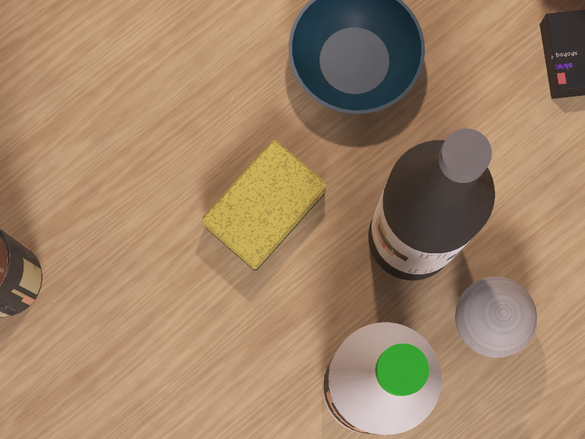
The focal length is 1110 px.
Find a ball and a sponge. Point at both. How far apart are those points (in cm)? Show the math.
Ball: pixel (496, 317), depth ≈ 88.4 cm
Sponge: pixel (264, 205), depth ≈ 93.2 cm
Offset across the image ≈ 20.6 cm
Depth offset = 93.2 − 88.4 = 4.8 cm
Straight-line distance = √(offset across the image² + depth offset²) = √(20.6² + 4.8²) = 21.2 cm
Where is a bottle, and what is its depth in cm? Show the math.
Location: (433, 205)
Opposite edges: (395, 164), (470, 239)
Size in pixels = √((470 − 395)² + (239 − 164)²) = 106 px
Real size ≈ 7.4 cm
Depth = focal length × real size ÷ size in pixels = 1110 × 7.4 ÷ 106 = 77.5 cm
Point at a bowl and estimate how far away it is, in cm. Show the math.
Location: (356, 53)
Opposite edges: (289, 56), (423, 56)
Size in pixels = 423 − 289 = 134 px
Real size ≈ 11.5 cm
Depth = focal length × real size ÷ size in pixels = 1110 × 11.5 ÷ 134 = 95.3 cm
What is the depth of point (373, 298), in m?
0.953
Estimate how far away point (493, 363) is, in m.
0.943
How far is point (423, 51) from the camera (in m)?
0.955
